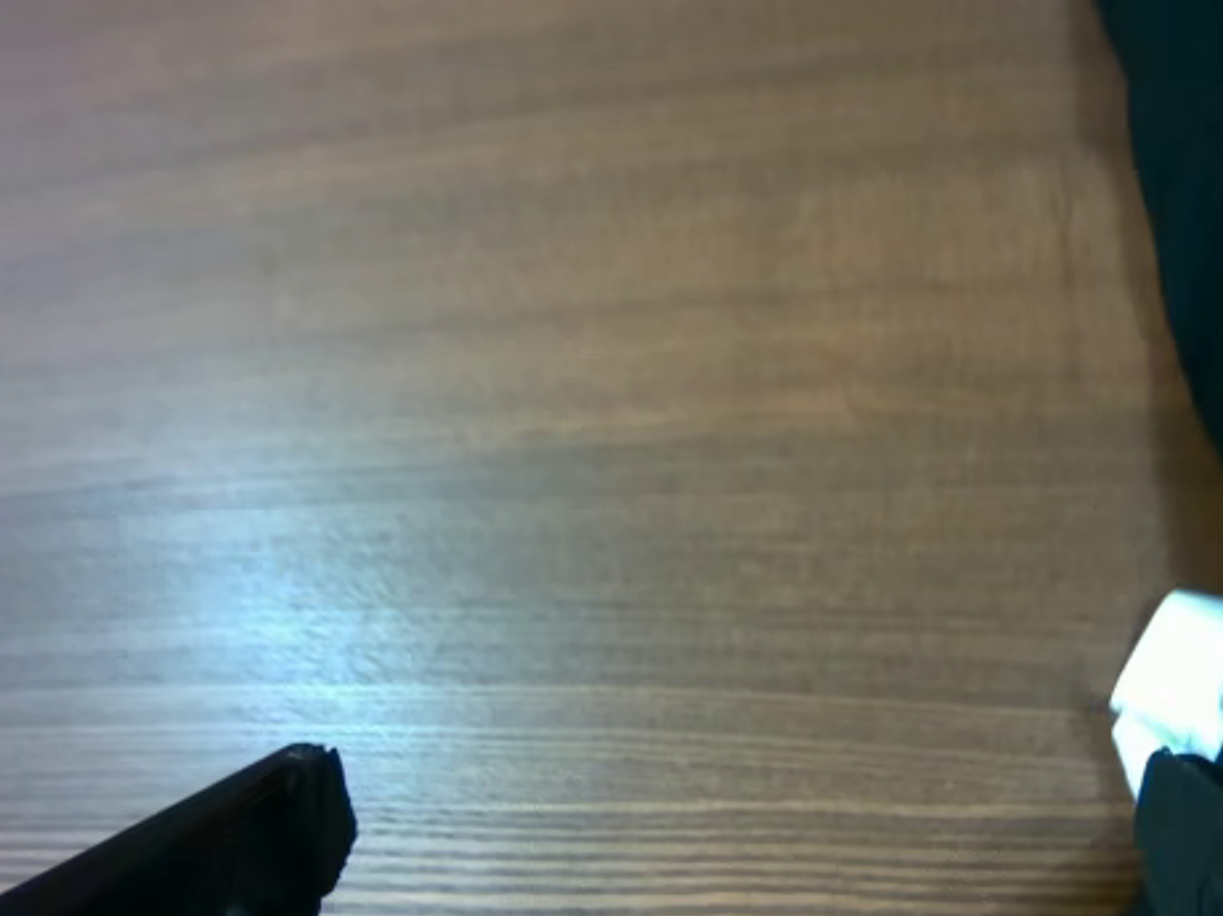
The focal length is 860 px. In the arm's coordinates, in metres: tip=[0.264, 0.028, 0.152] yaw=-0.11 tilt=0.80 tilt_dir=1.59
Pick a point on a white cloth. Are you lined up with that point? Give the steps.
White cloth: pixel (1219, 646)
Spot straight below the gripper: (823, 799)
Gap right in the image: about 0.113 m
Gap up in the image: about 0.041 m
Image right, in the arm's axes = (cos(yaw), sin(yaw)) = (cos(-0.11), sin(-0.11)) = (0.994, -0.110)
Image up, in the arm's axes = (-sin(yaw), cos(yaw)) = (0.110, 0.994)
Move = gap right * image right + gap up * image up = 0.113 * (0.994, -0.110) + 0.041 * (0.110, 0.994) = (0.117, 0.028) m
New position = tip + move = (0.264, 0.028) + (0.117, 0.028) = (0.381, 0.056) m
Distance to move = sqrt(0.117^2 + 0.028^2) = 0.120 m
Lined up (within 0.02 m)? 0.120 >= 0.02, so no
